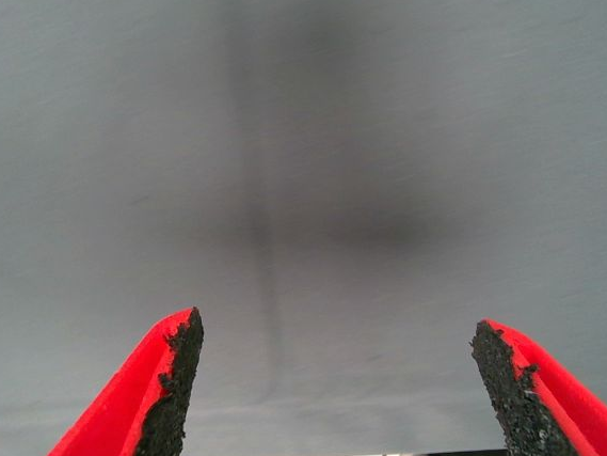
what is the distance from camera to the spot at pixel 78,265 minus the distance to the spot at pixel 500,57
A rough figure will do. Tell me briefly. Close to 3 cm.
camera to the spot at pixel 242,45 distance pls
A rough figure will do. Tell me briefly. Estimated at 13 cm.
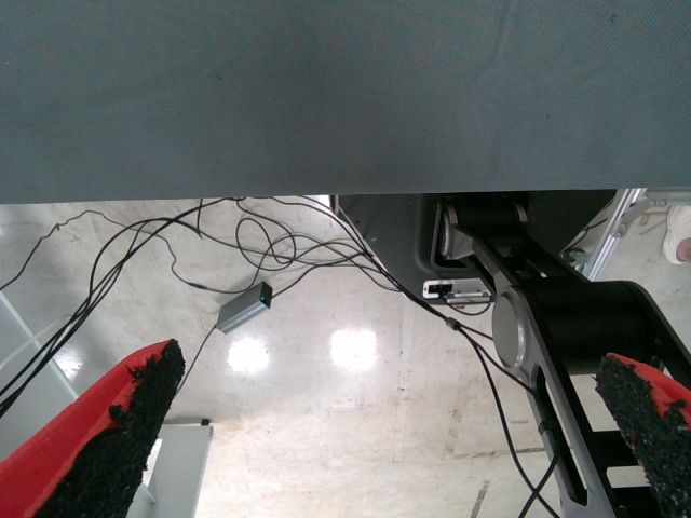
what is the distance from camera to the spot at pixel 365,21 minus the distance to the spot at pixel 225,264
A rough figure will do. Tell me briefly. Close to -119 cm.
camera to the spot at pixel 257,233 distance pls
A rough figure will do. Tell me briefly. Estimated at 130 cm.
